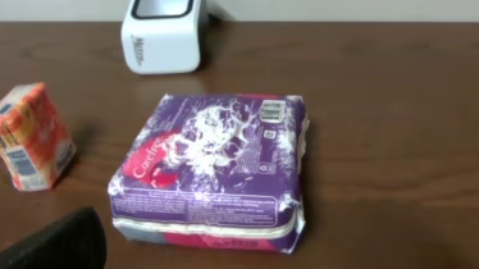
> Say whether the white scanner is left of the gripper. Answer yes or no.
Yes
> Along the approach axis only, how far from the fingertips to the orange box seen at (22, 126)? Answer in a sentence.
Moving straight along its axis, the tool tip reaches the level of the orange box after 19.2 centimetres.
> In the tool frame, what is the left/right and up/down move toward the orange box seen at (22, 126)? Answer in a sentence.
To line the gripper up with the orange box seen at (22, 126) in its own frame, it should move 20.9 centimetres to the left and 8.3 centimetres down.
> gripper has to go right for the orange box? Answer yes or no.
No
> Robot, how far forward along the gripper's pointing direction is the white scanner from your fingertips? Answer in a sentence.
The along-axis distance from the fingertips to the white scanner works out to 38.1 centimetres.
